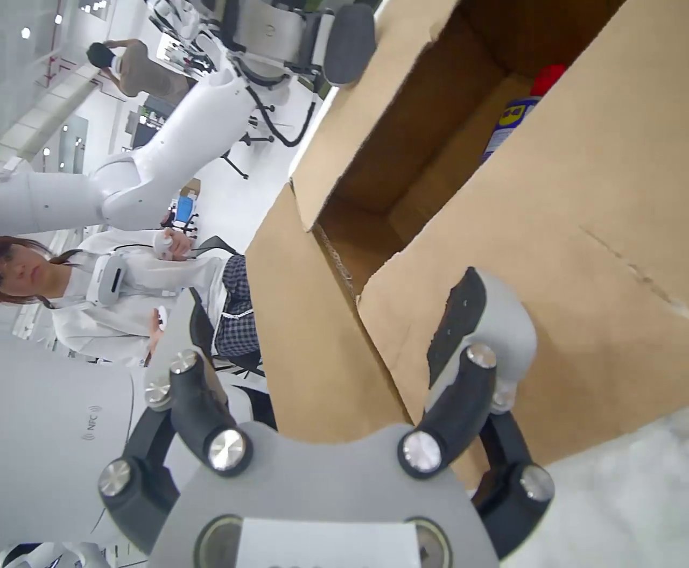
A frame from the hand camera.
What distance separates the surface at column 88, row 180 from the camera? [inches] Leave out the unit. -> 16.3
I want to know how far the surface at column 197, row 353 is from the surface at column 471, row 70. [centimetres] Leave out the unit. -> 36.3
